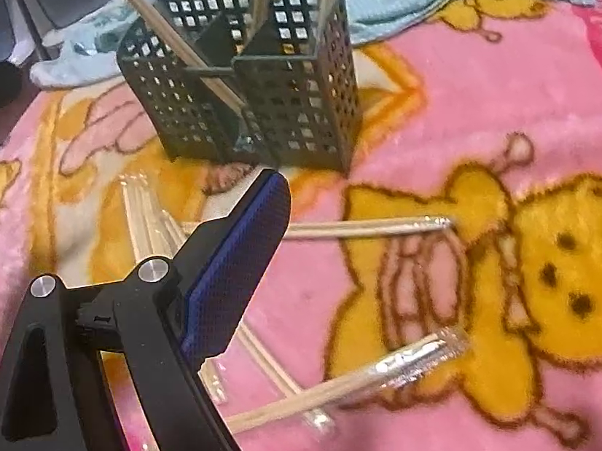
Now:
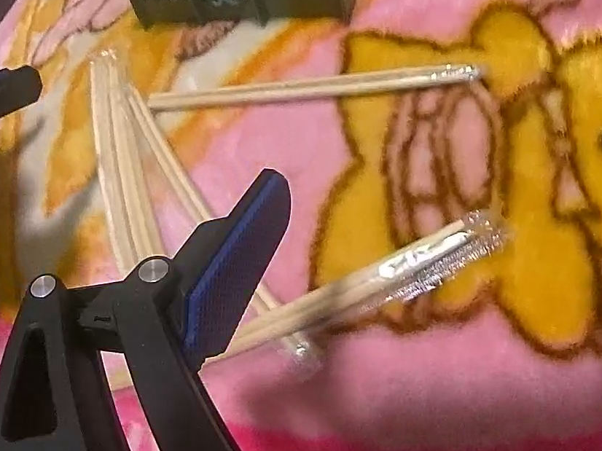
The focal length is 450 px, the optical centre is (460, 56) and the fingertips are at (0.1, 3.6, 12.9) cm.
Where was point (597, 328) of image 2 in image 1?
[536, 407]
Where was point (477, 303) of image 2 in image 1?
[447, 390]
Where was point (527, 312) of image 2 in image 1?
[484, 396]
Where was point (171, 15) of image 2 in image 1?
[195, 153]
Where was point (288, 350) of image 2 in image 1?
[309, 421]
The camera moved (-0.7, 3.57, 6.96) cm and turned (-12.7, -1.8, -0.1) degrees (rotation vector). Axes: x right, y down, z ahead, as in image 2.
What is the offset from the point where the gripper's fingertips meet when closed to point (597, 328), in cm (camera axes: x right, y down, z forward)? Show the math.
In image 1: (536, 407)
Lens distortion: large, but it mostly cancels out here
With the camera's turn undone = (536, 407) rotated by (12.7, 1.8, 0.1) degrees = (539, 270)
Shift in x = 539 - 597 = -58 px
Pixels from centre = 539 - 460 = 79 px
Depth = (focal length · move right - pixels from centre · move ahead) / shift = (450 · (-0.7) - 79 · 6.96) / (-58) = (-315 - 549.84) / (-58) = -864.84 / (-58) = 14.9 cm
Right of the camera ≈ 5.4 cm
Down from the camera ≈ 10.8 cm
From the fingertips = (right, down, depth) - fingertips = (5.4, 10.8, 14.9) - (0.1, 3.6, 12.9) = (5.3, 7.2, 2.0) cm
Between the fingers? no
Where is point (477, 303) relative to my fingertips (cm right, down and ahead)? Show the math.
In image 1: (447, 390)
Lens distortion: too large to triangulate
Estimated depth ≈ 15.2 cm
Right of the camera ≈ 0.6 cm
Down from the camera ≈ 9.4 cm
From the fingertips = (right, down, depth) - fingertips = (0.6, 9.4, 15.2) - (0.1, 3.6, 12.9) = (0.5, 5.8, 2.3) cm
Between the fingers? no
